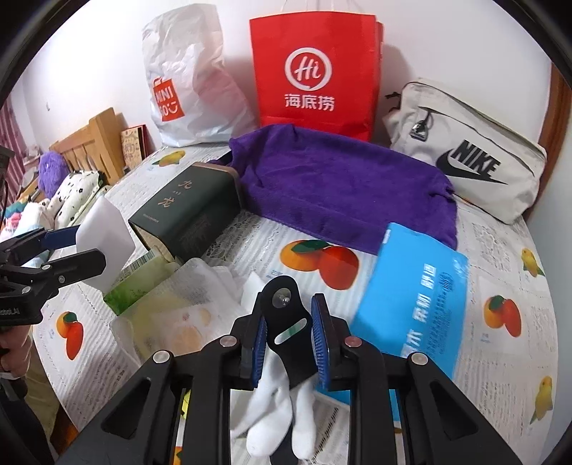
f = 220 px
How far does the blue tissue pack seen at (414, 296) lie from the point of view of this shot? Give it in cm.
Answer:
about 13.3 centimeters
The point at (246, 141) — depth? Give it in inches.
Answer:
about 13.7 inches
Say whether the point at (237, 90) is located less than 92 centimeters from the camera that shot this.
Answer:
yes
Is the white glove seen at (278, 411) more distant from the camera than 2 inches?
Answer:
yes
